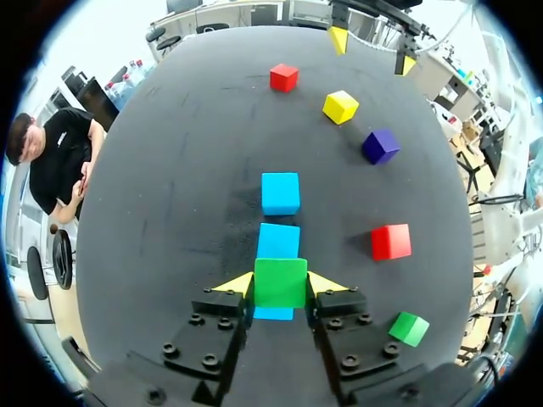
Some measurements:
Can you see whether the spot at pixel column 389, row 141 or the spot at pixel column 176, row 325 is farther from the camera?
the spot at pixel column 389, row 141
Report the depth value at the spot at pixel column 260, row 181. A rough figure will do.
roughly 18 centimeters
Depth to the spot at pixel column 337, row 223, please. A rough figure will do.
roughly 17 centimeters
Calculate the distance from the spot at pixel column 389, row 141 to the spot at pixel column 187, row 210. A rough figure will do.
roughly 23 centimeters
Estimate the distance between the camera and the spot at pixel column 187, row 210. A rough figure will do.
roughly 17 centimeters
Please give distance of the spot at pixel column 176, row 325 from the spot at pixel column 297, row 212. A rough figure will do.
roughly 17 centimeters
